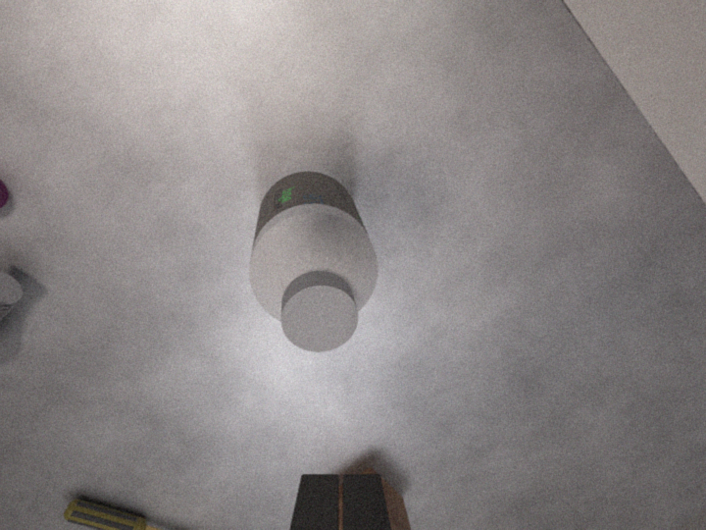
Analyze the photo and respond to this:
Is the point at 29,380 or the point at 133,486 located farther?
the point at 133,486

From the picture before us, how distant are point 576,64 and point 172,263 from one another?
0.283 meters

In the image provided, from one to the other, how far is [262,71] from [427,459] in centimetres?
33.8

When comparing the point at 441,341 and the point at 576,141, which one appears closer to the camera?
the point at 576,141

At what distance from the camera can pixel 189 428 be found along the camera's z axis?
36.0cm

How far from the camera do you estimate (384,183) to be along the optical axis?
29.8 cm

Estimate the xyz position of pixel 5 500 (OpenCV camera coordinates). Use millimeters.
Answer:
(-276, 187, 367)

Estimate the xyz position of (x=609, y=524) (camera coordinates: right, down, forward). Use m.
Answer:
(0.267, 0.270, 0.481)

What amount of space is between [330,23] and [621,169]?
8.47 inches

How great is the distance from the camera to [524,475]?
1.419 ft

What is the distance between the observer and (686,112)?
126.1 centimetres

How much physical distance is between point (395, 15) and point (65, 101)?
190 millimetres

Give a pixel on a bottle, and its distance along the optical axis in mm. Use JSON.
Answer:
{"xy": [312, 258], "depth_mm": 190}

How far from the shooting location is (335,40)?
0.260 meters

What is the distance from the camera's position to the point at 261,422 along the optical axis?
1.203 feet

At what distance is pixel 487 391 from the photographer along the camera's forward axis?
1.257 feet

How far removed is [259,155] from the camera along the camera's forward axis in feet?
0.921

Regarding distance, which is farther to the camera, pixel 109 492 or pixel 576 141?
pixel 109 492
